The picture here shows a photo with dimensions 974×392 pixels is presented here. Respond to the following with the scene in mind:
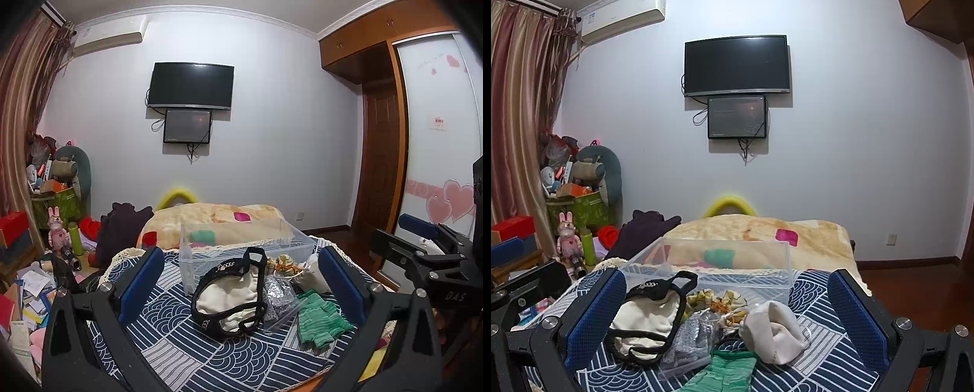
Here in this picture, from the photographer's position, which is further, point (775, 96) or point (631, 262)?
point (775, 96)

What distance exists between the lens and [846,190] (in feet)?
5.136

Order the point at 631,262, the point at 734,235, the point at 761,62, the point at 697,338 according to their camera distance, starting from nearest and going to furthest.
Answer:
1. the point at 697,338
2. the point at 631,262
3. the point at 734,235
4. the point at 761,62

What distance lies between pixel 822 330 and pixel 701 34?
1.898 m

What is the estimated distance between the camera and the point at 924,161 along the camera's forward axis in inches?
55.23

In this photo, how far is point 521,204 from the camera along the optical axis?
129.1cm

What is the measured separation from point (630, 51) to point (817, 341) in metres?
2.157

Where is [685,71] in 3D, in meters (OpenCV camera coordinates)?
(-0.321, -0.886, 1.519)

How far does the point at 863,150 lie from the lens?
1.488 metres

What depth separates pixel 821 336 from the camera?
25.4cm

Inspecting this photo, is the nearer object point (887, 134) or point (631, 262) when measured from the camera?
point (631, 262)

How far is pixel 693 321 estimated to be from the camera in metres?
0.254

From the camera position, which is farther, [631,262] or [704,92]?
[704,92]

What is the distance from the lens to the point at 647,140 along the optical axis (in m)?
1.731

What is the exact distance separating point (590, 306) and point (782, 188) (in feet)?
5.307

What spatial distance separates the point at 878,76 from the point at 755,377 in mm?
1882

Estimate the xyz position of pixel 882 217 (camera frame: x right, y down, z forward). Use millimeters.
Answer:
(1132, 155, 1551)

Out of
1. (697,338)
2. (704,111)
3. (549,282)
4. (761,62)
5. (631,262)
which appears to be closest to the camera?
(549,282)

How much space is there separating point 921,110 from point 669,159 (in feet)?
6.552

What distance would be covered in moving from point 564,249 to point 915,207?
91.88 inches

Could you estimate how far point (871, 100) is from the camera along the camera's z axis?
1406 mm

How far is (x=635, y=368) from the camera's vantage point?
21.7 centimetres

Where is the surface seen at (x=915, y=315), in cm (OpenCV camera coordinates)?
(115.1, 72.7, 104.0)
